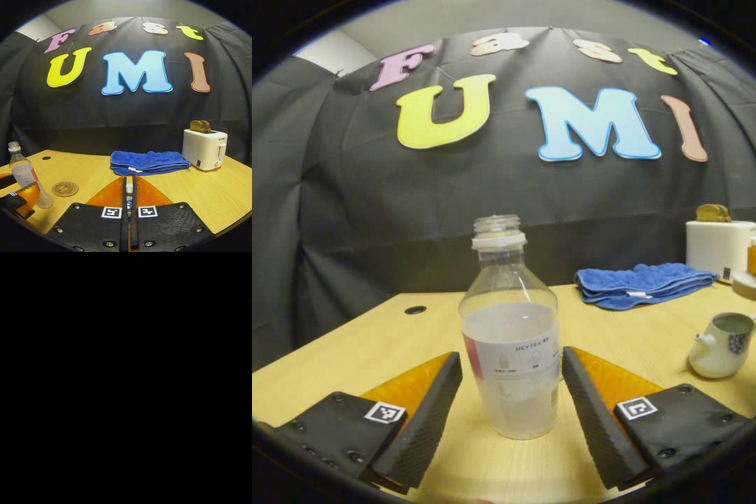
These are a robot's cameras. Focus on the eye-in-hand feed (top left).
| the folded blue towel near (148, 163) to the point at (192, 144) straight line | 0.225 m |
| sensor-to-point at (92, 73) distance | 0.591 m |
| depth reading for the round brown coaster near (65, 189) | 0.260 m |
